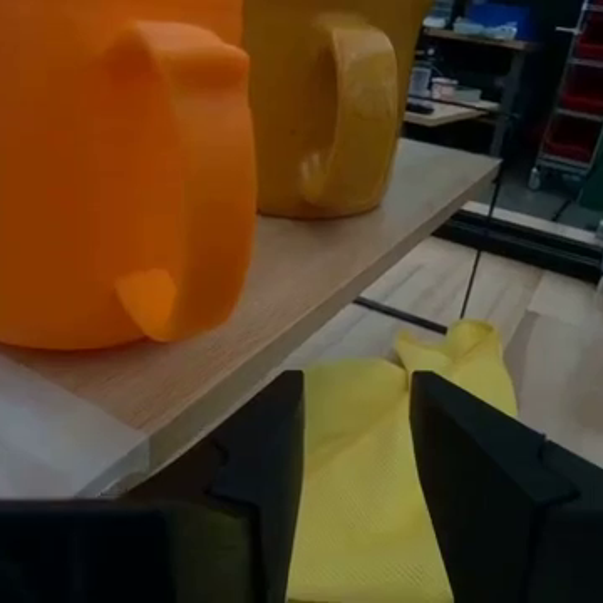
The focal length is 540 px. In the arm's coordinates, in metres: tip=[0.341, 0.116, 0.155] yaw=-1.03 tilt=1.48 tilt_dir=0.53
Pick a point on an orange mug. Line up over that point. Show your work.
Orange mug: pixel (32, 159)
Spot straight below the gripper: (353, 479)
Error right in the image ≈ -0.073 m
Error up in the image ≈ 0.019 m
Image right, in the arm's axes = (cos(yaw), sin(yaw)) = (cos(-1.03), sin(-1.03)) = (0.515, -0.857)
Image up, in the arm's axes = (-sin(yaw), cos(yaw)) = (0.857, 0.515)
Move = error right * image right + error up * image up = -0.073 * (0.515, -0.857) + 0.019 * (0.857, 0.515) = (-0.021, 0.072) m
Target = tip + move = (0.341, 0.116) + (-0.021, 0.072) = (0.320, 0.188) m
Length of the move = sqrt((-0.021)^2 + 0.072^2) = 0.075 m
Lined up already (within 0.02 m)? 0.075 >= 0.02, so no
